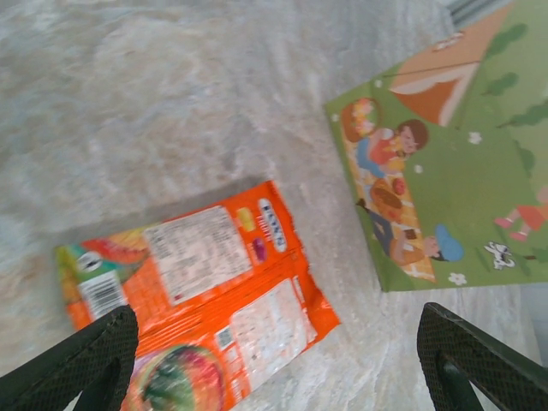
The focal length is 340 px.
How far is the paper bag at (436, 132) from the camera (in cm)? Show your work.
Actual size ≈ 20.6 cm
Edges: (436, 43), (436, 288)
Size in pixels = 288 - 43 = 245 px
Depth = focal length · actual size / size in pixels = 340 · 20.6 / 245 = 28.6 cm
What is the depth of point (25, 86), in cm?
19.4
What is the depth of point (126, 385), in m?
0.089
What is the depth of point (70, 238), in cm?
19.2
